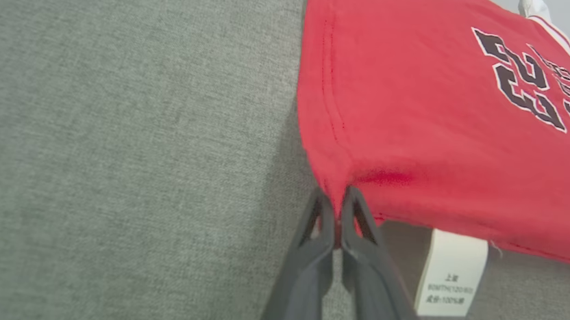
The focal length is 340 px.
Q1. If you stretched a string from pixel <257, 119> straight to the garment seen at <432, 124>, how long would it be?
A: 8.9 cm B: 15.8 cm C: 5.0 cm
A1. A

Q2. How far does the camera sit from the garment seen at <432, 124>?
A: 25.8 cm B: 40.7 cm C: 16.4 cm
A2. C

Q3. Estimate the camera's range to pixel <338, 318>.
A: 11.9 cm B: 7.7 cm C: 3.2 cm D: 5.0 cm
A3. A

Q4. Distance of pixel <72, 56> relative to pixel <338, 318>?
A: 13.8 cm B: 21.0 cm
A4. A

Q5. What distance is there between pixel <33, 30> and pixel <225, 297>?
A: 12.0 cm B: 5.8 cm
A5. A

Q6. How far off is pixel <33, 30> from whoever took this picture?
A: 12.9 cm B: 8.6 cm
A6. A

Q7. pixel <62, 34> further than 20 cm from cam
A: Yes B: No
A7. B

